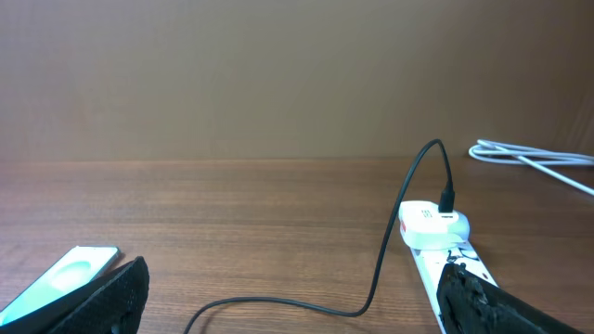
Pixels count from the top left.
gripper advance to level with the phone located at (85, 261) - 21.1 centimetres
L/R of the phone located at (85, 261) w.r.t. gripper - left
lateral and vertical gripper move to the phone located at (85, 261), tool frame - 25.7 centimetres left; 18.7 centimetres down
